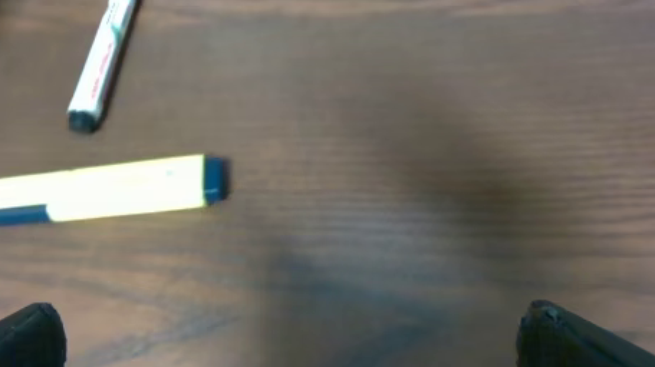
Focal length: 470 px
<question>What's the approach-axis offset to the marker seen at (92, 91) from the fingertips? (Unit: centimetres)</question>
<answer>17.6 centimetres.</answer>
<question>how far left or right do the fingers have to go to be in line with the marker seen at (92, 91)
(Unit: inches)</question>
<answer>Left 4.2 inches.</answer>
